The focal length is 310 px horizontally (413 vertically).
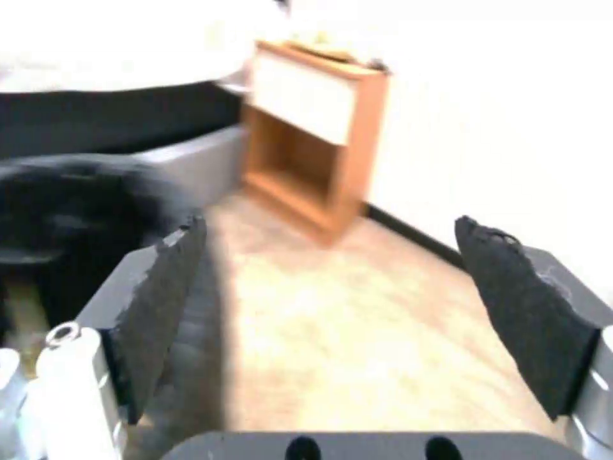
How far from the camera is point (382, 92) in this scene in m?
1.024

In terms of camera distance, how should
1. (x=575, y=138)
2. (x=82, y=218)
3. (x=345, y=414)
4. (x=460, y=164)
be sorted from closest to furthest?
(x=82, y=218) → (x=345, y=414) → (x=575, y=138) → (x=460, y=164)

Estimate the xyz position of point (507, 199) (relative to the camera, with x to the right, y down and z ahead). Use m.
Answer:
(0.663, -0.083, 1.028)

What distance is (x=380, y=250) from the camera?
3.702ft

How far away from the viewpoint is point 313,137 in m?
1.323

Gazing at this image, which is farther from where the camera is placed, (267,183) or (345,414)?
(267,183)

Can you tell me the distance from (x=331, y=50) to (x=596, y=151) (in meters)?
0.791

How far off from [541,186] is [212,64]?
1.044m

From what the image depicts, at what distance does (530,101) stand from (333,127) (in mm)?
600

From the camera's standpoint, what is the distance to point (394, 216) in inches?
49.19

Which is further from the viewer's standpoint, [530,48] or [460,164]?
[460,164]

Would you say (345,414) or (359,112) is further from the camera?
(359,112)

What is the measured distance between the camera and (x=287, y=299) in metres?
0.836

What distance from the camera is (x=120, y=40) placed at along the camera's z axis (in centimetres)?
69.1

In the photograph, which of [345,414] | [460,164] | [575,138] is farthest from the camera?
[460,164]

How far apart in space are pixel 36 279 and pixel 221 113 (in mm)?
828

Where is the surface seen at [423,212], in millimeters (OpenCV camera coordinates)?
(440, -56, 1182)

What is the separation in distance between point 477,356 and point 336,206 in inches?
20.03

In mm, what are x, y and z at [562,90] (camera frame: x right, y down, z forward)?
(734, -307, 895)

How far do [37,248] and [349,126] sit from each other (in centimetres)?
77.0

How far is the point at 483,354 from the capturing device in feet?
2.816

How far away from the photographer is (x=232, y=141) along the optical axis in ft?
3.588

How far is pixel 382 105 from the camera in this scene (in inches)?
41.78
